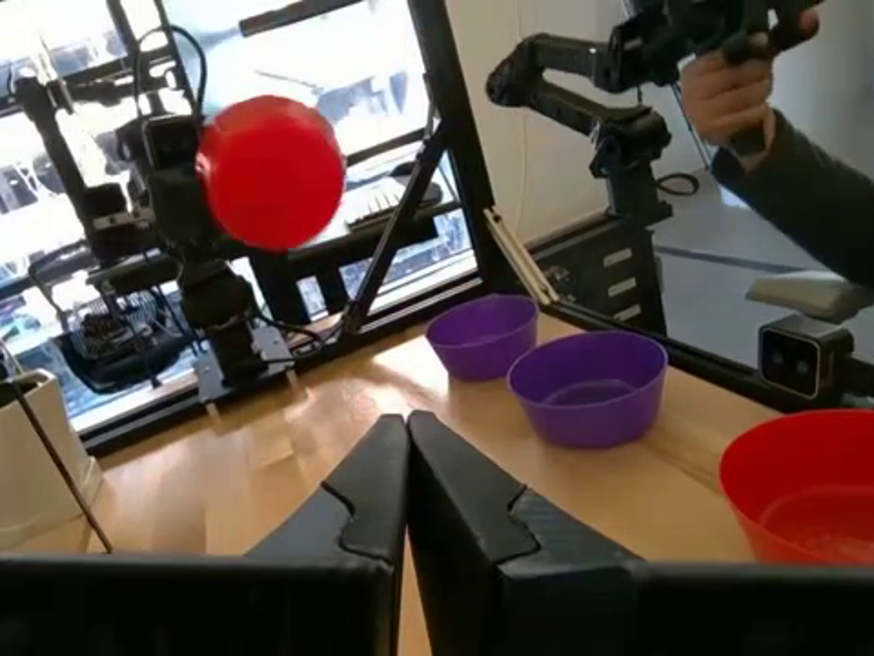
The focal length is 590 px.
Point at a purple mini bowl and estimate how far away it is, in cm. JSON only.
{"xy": [587, 381], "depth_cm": 51.8}
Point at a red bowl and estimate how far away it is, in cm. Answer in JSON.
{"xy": [822, 472], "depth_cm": 34.4}
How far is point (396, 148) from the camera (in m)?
3.451
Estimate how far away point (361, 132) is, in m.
3.387
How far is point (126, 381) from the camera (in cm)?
274.2
